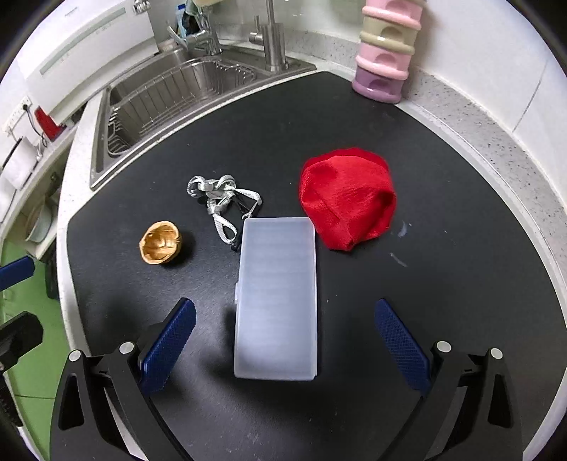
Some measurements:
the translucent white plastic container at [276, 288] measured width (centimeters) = 5.2
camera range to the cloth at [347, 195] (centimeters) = 11.8
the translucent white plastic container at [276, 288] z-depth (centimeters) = 13.5
